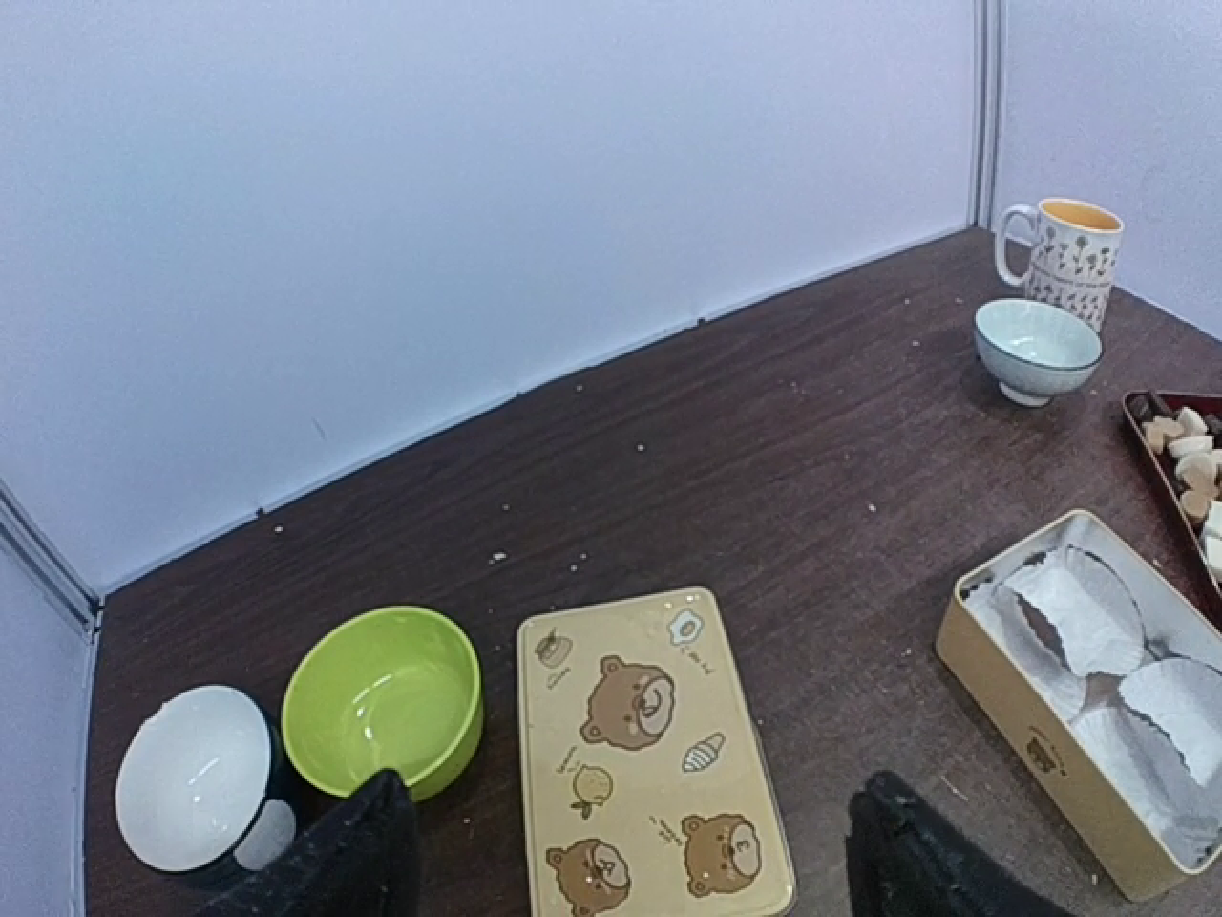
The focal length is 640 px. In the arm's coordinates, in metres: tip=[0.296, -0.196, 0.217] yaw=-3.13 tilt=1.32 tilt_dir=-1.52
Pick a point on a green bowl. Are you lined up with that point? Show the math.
Green bowl: at (384, 696)
Where the gripper would land if lowered straight down: below the image
Error right in the image ≈ -0.173 m
Error up in the image ≈ 0.143 m
Image right, in the arm's axes = (cos(yaw), sin(yaw)) = (cos(-3.13), sin(-3.13)) = (-1.000, -0.012)
Image up, in the arm's axes = (-sin(yaw), cos(yaw)) = (0.012, -1.000)
Move = error right * image right + error up * image up = -0.173 * (-1.000, -0.012) + 0.143 * (0.012, -1.000) = (0.175, -0.141) m
Goal = tip + move = (0.296, -0.196) + (0.175, -0.141) = (0.471, -0.337) m
Length of the move = sqrt(0.175^2 + (-0.141)^2) = 0.225 m
Lined up (within 0.02 m)? 0.225 >= 0.02, so no
